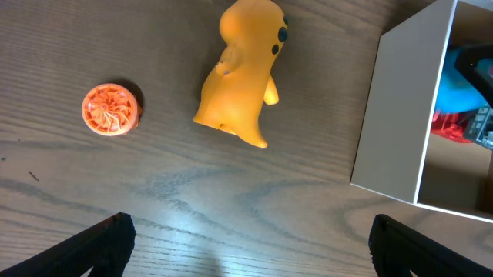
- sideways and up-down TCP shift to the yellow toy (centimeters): left: 0.8 / up: 1.6
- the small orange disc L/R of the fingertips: left
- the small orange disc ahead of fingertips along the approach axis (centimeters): 16.0
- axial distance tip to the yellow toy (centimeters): 14.5
